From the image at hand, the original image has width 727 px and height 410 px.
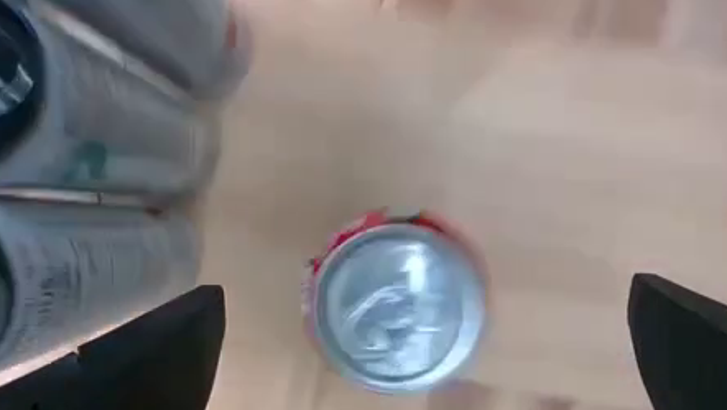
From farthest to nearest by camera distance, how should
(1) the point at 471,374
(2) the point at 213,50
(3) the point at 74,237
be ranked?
(1) the point at 471,374 > (2) the point at 213,50 > (3) the point at 74,237

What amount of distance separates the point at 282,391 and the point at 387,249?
0.700 ft

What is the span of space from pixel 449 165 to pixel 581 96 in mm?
80

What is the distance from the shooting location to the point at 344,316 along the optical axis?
0.158 m

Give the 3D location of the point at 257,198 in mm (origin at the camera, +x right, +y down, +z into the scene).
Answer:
(-59, -4, 295)

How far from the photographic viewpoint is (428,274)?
15.8 cm

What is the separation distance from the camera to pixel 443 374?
16.2 centimetres

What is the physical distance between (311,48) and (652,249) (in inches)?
8.44

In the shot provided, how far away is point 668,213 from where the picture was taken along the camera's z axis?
28.6cm

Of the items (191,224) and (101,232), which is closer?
(101,232)

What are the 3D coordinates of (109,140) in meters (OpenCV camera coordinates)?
(-0.089, -0.023, 0.186)

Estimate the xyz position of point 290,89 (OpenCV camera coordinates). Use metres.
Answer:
(-0.041, -0.064, 0.296)

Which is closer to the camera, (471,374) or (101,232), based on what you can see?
(101,232)

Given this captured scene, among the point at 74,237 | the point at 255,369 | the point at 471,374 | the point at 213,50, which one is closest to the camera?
the point at 74,237

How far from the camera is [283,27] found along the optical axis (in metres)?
0.297

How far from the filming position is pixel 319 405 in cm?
33.3

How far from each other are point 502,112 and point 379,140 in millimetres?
69

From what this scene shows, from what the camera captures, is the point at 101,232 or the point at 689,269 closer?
the point at 101,232

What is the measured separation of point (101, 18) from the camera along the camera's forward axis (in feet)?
0.603

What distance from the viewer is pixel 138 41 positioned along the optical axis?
210 millimetres

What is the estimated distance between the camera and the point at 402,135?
0.962ft

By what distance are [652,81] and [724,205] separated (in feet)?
0.251

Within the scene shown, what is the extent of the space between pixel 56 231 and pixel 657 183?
28.4 centimetres
